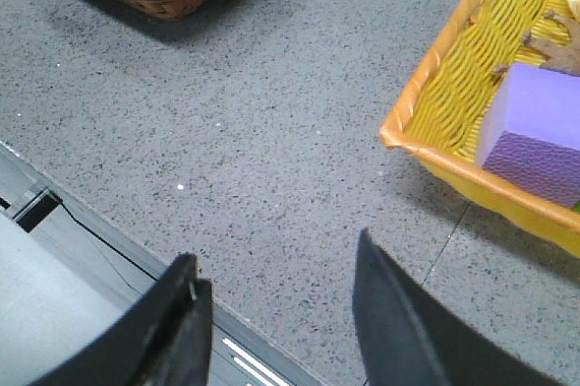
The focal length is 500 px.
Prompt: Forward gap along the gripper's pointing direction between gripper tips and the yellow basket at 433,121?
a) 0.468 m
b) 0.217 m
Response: b

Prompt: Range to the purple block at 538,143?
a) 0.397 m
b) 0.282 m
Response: b

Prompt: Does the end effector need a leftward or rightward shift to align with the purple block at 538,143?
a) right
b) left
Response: a

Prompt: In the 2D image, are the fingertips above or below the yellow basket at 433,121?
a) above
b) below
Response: b

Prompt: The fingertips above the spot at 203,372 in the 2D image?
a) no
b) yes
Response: b

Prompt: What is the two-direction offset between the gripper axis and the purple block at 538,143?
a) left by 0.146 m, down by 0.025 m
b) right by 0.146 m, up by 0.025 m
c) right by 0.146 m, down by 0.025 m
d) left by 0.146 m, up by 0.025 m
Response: c

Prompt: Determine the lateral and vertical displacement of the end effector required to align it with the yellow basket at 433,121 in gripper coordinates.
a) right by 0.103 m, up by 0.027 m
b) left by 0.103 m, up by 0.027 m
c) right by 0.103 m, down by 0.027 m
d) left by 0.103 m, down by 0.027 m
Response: c

